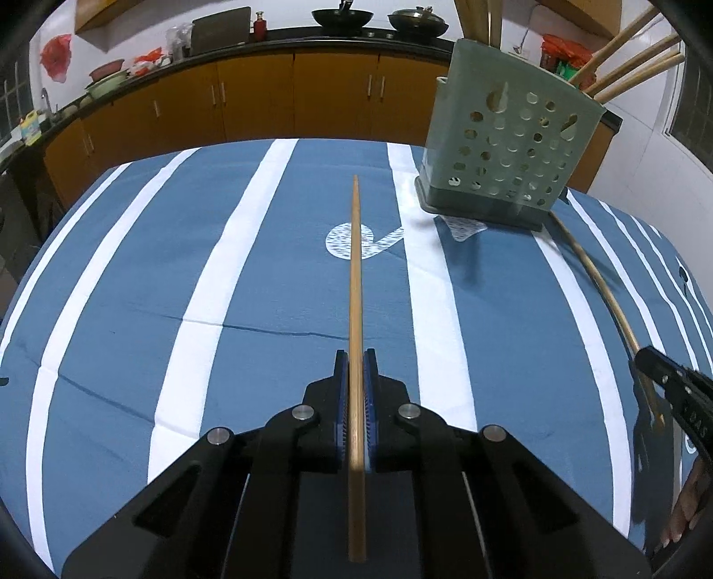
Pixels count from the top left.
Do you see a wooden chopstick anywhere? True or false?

True.

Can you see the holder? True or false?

True.

